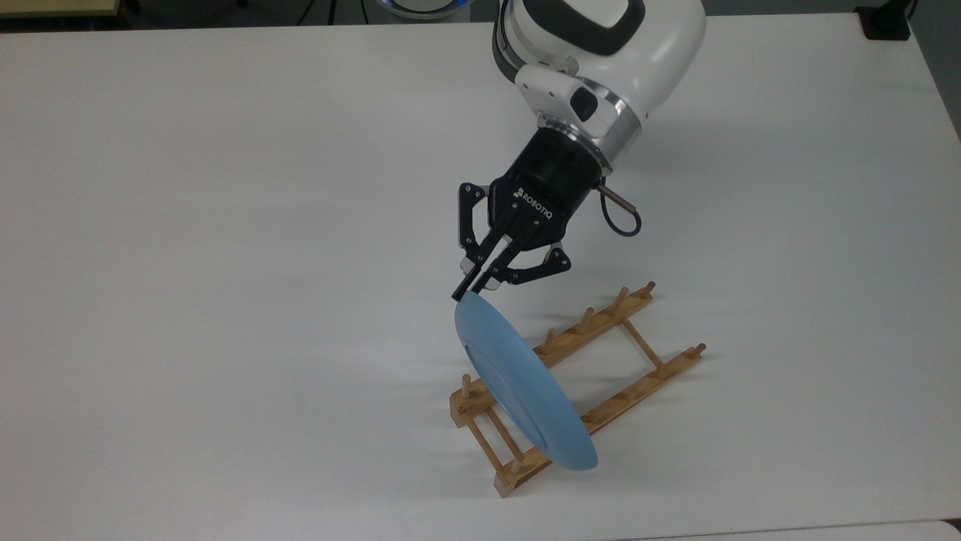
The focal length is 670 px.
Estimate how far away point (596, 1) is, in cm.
58.3
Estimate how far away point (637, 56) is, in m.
0.602
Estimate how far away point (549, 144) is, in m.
0.601
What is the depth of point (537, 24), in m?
0.599
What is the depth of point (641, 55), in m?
0.602
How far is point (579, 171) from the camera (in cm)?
60.0
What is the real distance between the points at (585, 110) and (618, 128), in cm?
4.1
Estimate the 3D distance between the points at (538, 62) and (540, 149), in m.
0.109
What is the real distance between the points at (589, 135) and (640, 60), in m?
0.083
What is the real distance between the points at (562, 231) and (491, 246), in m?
0.068
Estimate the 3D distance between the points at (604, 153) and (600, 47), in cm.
9.3
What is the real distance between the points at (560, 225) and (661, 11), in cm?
21.4
